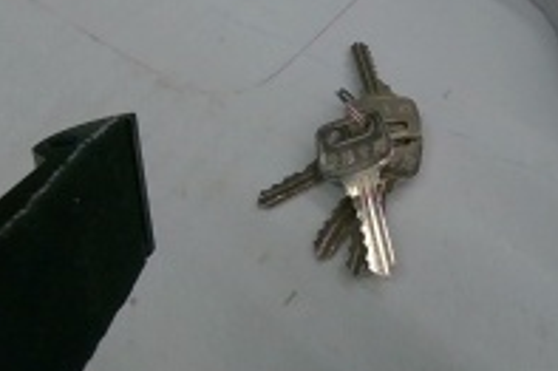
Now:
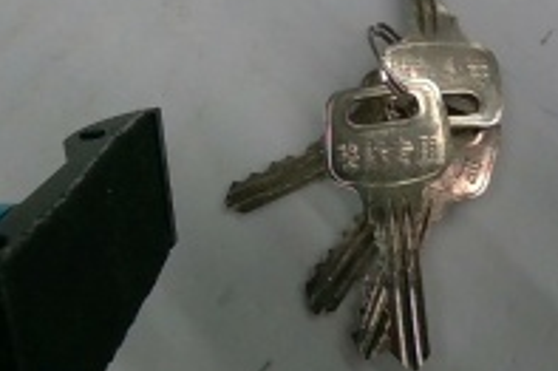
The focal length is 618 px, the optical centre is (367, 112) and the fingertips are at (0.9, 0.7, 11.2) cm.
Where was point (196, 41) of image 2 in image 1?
[231, 119]
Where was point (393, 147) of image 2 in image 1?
[357, 150]
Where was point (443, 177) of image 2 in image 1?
[391, 164]
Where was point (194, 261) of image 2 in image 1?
[239, 240]
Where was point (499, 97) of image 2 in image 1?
[420, 121]
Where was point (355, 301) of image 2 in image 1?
[345, 250]
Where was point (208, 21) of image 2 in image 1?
[237, 108]
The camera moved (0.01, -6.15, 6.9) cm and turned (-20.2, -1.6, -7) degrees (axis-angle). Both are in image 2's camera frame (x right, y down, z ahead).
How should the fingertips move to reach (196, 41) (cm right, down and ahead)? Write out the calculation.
Same point in image 1: (231, 119)
Lens distortion: small
Corrected for the turn = (231, 119) rotated by (20.2, 1.6, 7) degrees = (255, -123)
Disparity in y = -123 - 41 = -164 px
Pixels from centre = -123 - 112 = -235 px
Depth = (focal length * move down - pixels from centre * move ahead) / disparity = (618 * (-6.15) - (-235) * 6.9) / (-164) = (-3800.7 - (-1621.5)) / (-164) = -2179.2 / (-164) = 13.3 cm
Right of the camera = (x - centre x) * depth / focal length = (196 - 367) * 13.3 / 618 = -3.7 cm
Down from the camera = (y - centre y) * depth / focal length = (41 - 112) * 13.3 / 618 = -1.5 cm
Offset = (right, down, depth) - fingertips = (-3.7, -1.5, 13.3) - (0.9, 0.7, 11.2) = (-4.6, -2.2, 2.1) cm
Between the fingers? no
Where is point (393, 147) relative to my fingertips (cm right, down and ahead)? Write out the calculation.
Same point in image 1: (357, 150)
Lens distortion: small
Corrected for the turn = (357, 150) rotated by (20.2, 1.6, 7) degrees = (383, -73)
Disparity in y = -73 - 147 = -220 px
Pixels from centre = -73 - 112 = -185 px
Depth = (focal length * move down - pixels from centre * move ahead) / disparity = (618 * (-6.15) - (-185) * 6.9) / (-220) = (-3800.7 - (-1276.5)) / (-220) = -2524.2 / (-220) = 11.5 cm
Right of the camera = (x - centre x) * depth / focal length = (393 - 367) * 11.5 / 618 = 0.5 cm
Down from the camera = (y - centre y) * depth / focal length = (147 - 112) * 11.5 / 618 = 0.7 cm
Offset = (right, down, depth) - fingertips = (0.5, 0.7, 11.5) - (0.9, 0.7, 11.2) = (-0.4, 0.0, 0.3) cm
Between the fingers? yes
